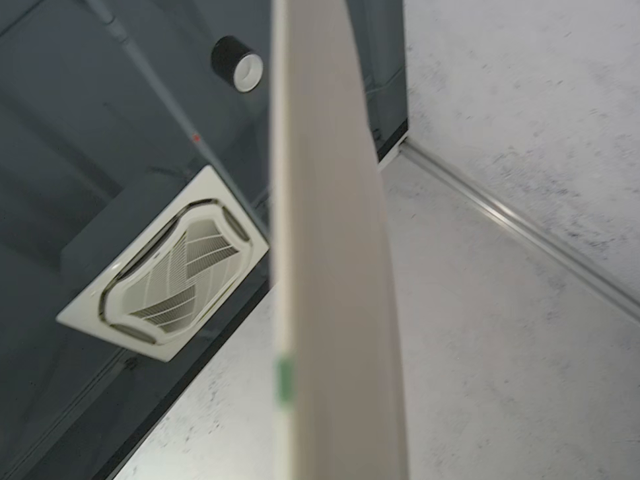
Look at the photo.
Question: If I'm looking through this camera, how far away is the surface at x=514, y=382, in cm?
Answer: about 69 cm

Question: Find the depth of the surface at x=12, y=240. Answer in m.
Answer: about 2.12 m

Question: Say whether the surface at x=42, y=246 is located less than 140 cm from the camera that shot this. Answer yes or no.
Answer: no

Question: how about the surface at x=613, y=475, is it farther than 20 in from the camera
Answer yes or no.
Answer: yes

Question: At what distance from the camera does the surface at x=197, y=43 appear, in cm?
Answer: about 227 cm

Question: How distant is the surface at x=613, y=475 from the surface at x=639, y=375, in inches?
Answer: about 6 in

